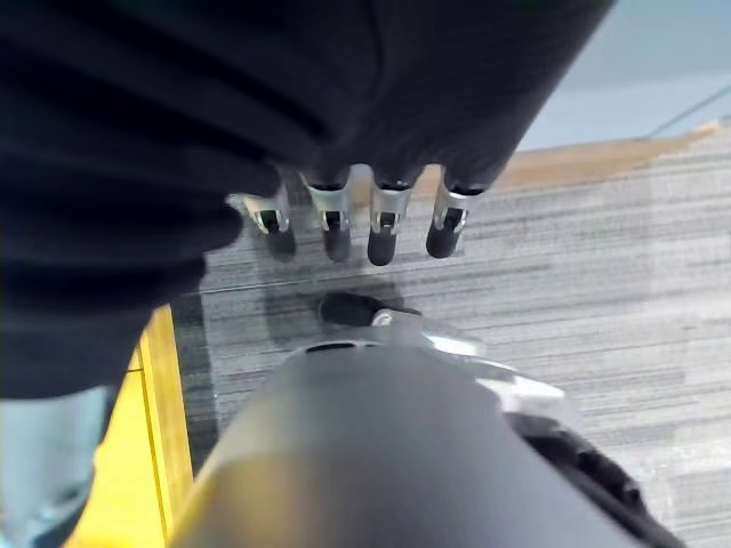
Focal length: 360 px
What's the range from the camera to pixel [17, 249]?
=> It's roughly 62 millimetres from the lens.
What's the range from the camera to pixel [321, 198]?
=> It's roughly 132 millimetres from the lens.
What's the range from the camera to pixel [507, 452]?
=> It's roughly 109 millimetres from the lens.
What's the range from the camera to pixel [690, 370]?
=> It's roughly 592 millimetres from the lens.
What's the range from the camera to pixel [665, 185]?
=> It's roughly 576 millimetres from the lens.
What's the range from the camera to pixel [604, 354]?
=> It's roughly 594 millimetres from the lens.
